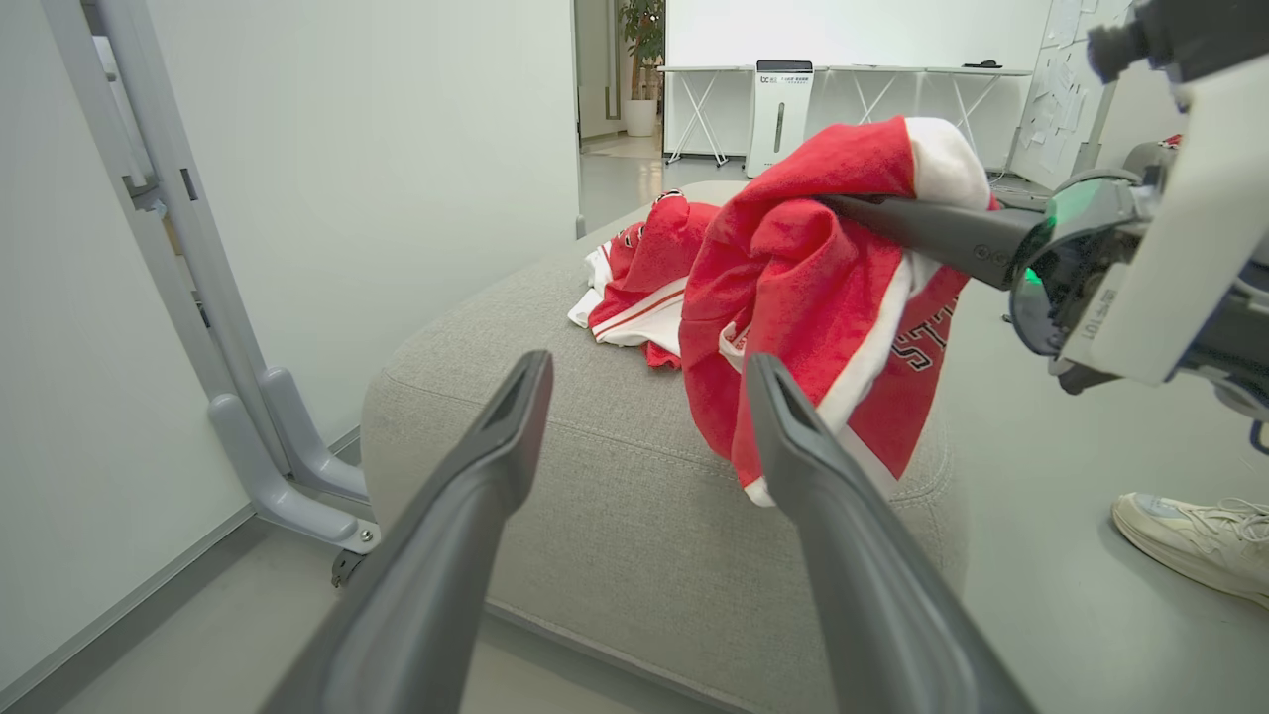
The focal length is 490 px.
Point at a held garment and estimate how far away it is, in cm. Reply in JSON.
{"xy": [814, 297], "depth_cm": 17.3}
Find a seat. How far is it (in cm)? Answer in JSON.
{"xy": [595, 477], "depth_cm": 35.4}
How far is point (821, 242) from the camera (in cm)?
17.5
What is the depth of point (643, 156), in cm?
410.1
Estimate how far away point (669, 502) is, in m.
0.336
